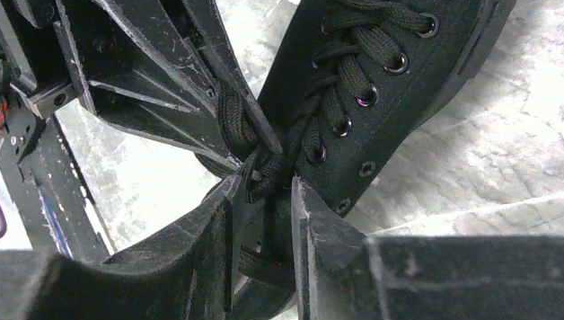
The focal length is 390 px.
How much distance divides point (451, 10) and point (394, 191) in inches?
3.69

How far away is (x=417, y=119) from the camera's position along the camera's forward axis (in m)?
0.157

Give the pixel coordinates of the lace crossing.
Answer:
(263, 180)

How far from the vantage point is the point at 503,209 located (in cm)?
17.2

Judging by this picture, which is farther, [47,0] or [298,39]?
[298,39]

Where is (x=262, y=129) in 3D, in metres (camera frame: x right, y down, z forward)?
(-0.008, -0.012, 0.157)

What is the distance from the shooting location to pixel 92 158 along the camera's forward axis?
35.4 cm

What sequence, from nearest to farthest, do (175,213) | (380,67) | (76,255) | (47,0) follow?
(47,0) → (380,67) → (175,213) → (76,255)

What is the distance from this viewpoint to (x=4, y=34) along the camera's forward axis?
0.138 metres

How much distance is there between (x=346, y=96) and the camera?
15.7 cm

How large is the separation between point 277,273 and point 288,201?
0.031 m

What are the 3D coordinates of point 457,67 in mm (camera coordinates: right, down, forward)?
(68, -35, 148)

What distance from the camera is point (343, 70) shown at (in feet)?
0.518

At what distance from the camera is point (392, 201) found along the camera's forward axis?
0.655ft

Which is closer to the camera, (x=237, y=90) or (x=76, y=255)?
(x=237, y=90)

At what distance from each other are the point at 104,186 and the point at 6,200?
197 millimetres

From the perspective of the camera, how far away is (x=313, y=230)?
9.1cm

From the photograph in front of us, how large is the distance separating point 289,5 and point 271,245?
140 millimetres
